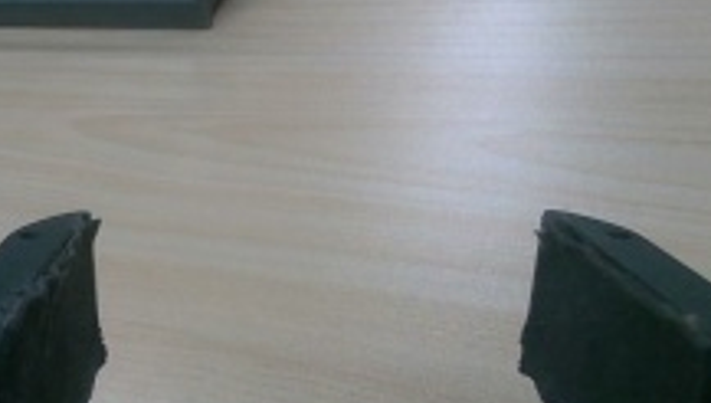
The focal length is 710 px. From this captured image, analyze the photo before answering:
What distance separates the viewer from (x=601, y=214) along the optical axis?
0.202 meters

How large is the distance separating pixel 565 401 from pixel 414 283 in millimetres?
90

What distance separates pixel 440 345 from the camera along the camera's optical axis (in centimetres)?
17.1

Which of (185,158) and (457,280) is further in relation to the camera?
(185,158)

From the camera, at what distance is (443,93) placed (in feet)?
0.840

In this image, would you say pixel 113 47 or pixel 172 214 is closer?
pixel 172 214

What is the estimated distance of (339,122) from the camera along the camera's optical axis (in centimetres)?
24.8

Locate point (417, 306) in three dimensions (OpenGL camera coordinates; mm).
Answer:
(15, -26, -181)

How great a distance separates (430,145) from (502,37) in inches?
2.85

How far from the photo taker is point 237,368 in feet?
0.553

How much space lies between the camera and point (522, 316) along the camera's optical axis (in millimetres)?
176

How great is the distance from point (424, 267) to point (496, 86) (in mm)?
91

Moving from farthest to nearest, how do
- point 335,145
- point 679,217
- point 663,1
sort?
point 663,1
point 335,145
point 679,217

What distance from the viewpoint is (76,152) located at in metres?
0.249

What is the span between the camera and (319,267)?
0.638 ft

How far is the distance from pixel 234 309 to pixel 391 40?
14.6 centimetres

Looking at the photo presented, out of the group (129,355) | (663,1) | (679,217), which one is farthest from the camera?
(663,1)

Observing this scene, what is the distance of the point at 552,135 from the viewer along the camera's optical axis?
231 mm

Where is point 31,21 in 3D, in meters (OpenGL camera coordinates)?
(-0.161, 0.090, -0.335)

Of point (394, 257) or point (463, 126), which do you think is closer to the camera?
point (394, 257)

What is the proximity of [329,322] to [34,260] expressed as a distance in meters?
0.109

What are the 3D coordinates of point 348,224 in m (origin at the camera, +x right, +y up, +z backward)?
(-0.003, -0.007, -0.207)

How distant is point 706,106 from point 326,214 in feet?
0.398
